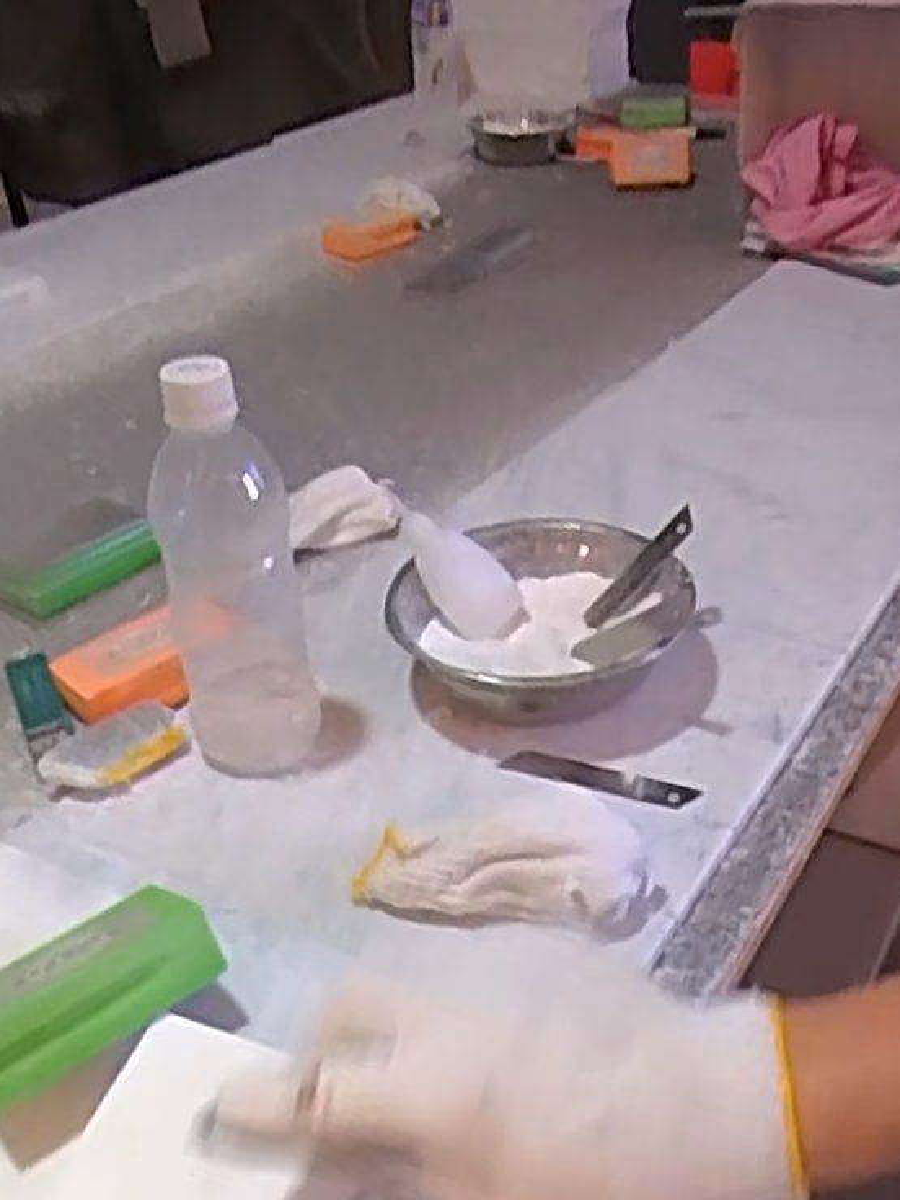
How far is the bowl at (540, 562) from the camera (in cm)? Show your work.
Opposite edges: (383, 616), (693, 616)
Real span ≈ 17.1 cm
Span in pixels = 693 − 383 = 310 px
Focal length ≈ 1280 px
Distance from the camera = focal length × real span / span in pixels = 1280 × 17.1 / 310 = 70.6 cm
